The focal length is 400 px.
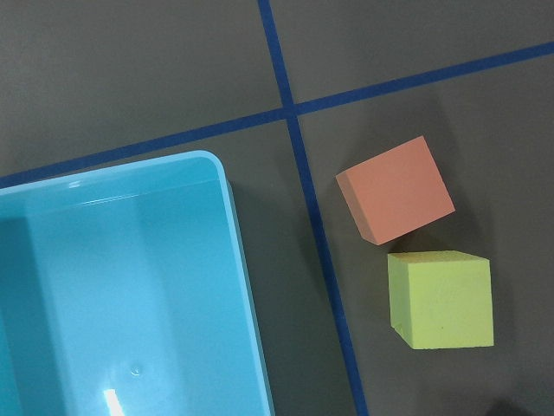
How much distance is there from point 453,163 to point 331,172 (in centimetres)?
10.8

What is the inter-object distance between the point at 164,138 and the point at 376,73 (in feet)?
0.64

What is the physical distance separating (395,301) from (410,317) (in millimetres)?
39

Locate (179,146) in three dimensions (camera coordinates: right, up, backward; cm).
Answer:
(-8.7, 5.7, -35.9)

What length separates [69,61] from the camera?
0.36m

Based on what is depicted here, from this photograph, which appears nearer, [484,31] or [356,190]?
[356,190]

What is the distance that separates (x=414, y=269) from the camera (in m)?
0.30

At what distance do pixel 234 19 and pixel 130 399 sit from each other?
0.35 metres

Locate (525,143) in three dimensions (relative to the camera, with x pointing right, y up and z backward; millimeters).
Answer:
(219, 59, -354)

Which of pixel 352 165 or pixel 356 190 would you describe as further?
pixel 352 165

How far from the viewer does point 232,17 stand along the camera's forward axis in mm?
355

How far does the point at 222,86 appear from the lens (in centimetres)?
35.7

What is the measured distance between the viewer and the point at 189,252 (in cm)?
35.9

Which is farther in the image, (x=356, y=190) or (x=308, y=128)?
(x=308, y=128)

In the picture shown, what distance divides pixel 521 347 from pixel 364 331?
141 millimetres

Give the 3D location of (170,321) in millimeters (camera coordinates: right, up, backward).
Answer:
(-95, -101, -361)

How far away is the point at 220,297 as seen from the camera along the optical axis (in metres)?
0.36

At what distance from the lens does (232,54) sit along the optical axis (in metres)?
0.36

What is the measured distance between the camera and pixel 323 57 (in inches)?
13.97

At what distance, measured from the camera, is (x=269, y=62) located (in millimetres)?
356

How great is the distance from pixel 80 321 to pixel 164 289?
3.21 inches
